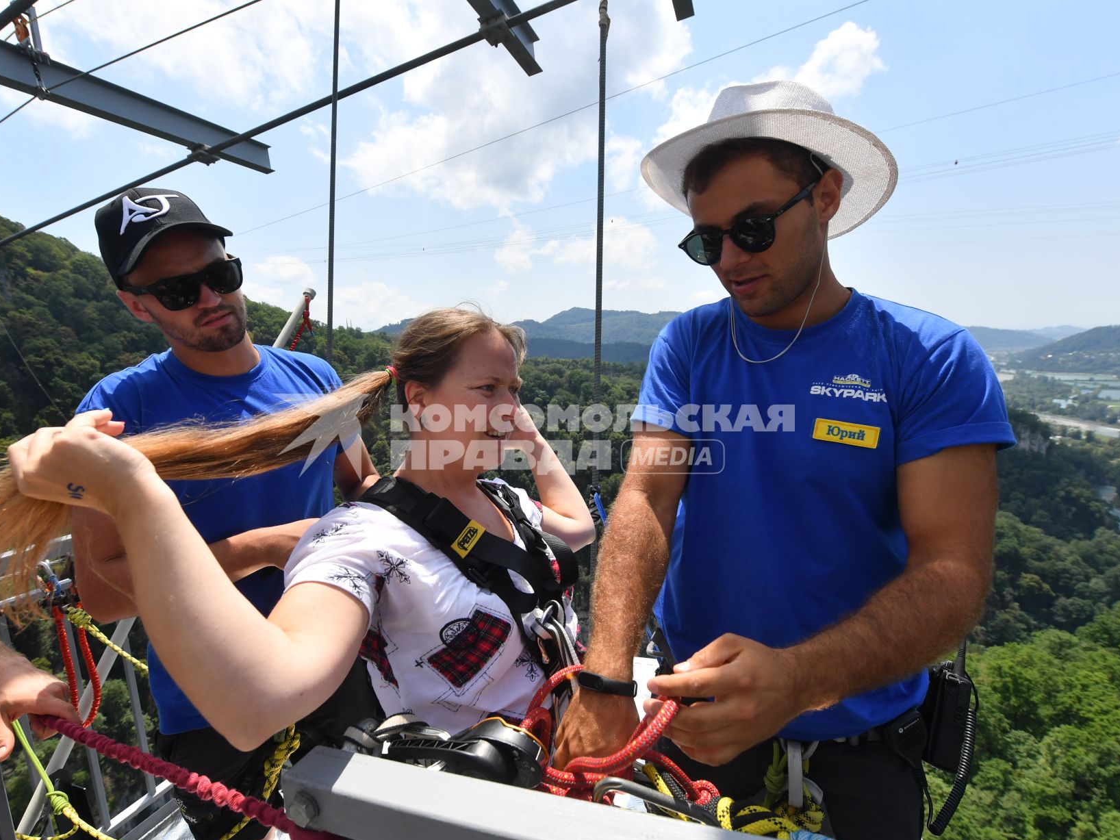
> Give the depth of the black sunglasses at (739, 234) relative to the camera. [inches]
About 41 in from the camera.
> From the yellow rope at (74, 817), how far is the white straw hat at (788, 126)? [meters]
Estimated: 1.28 m.
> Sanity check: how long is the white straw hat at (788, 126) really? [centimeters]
36 cm or so.
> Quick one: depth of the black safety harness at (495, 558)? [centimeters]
Around 98 cm.
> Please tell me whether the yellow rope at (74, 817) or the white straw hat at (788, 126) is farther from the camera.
I'd go with the white straw hat.
